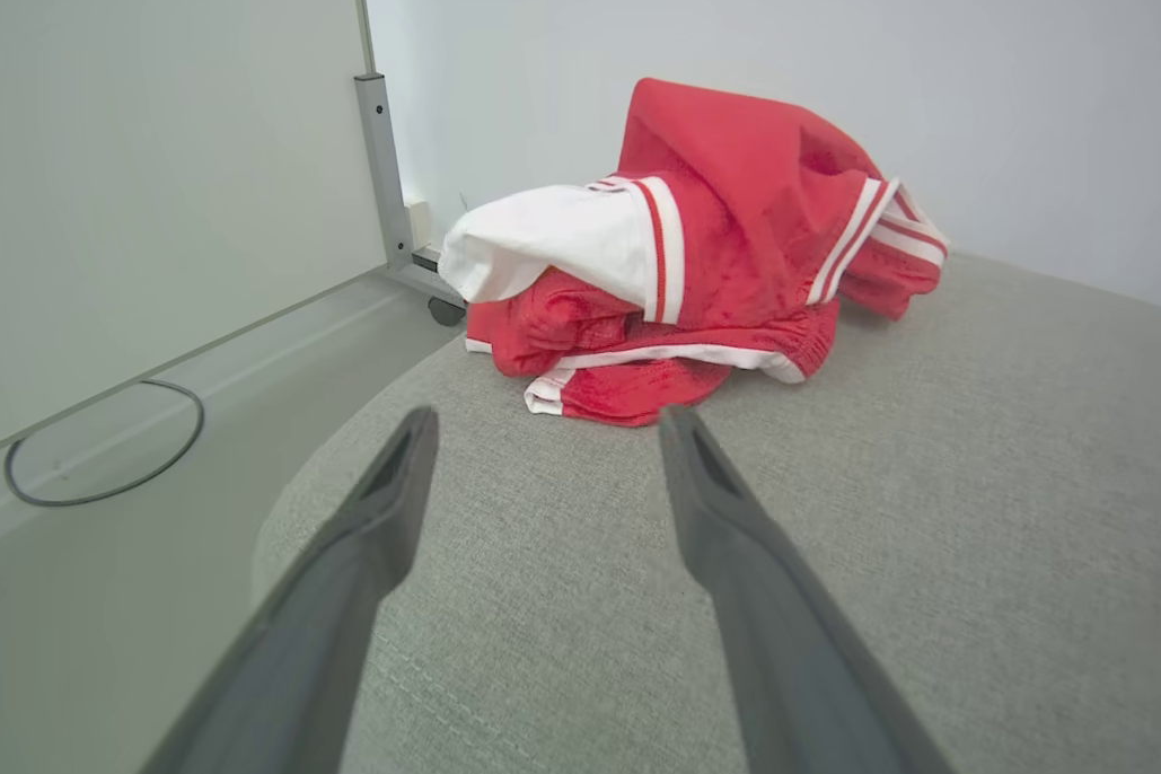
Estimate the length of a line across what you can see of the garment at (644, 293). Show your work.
Real size ≈ 20.7 cm
Endpoints: (531, 380), (850, 137)
Apparent size = √((850 − 531)² + (380 − 137)²) = 401 px
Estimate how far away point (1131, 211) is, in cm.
47.2
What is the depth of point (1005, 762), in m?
0.153
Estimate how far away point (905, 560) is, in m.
0.199
